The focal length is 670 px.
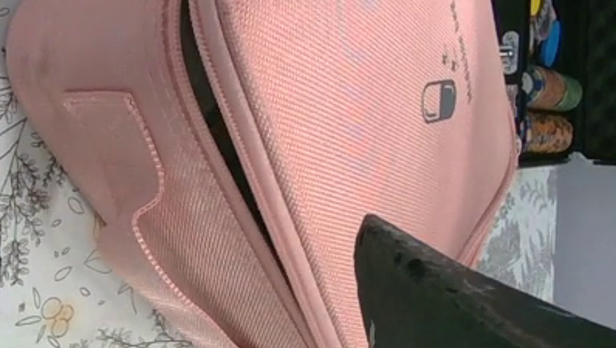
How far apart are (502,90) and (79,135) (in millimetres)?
237

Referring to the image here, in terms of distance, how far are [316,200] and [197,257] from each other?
0.049 metres

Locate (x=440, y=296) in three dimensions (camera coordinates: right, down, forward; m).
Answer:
(0.019, 0.018, 0.104)

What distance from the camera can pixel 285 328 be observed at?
24.9 centimetres

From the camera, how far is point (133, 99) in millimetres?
197

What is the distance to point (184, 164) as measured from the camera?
0.207 metres

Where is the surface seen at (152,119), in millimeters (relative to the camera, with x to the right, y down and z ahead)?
(-48, -17, 200)

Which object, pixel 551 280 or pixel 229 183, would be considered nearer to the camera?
pixel 229 183

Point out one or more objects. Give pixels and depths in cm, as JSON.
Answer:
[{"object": "medicine kit", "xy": [327, 28], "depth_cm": 21.7}]

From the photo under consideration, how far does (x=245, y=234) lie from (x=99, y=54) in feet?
0.244

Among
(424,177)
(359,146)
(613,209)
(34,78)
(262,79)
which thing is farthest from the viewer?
(613,209)

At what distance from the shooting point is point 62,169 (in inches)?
10.02

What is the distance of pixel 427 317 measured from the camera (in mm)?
109

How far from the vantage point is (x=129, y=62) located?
0.192 metres

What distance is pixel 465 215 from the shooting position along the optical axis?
0.332m

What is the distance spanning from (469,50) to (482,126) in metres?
0.041

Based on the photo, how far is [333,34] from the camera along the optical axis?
0.721ft

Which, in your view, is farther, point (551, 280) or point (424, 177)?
point (551, 280)
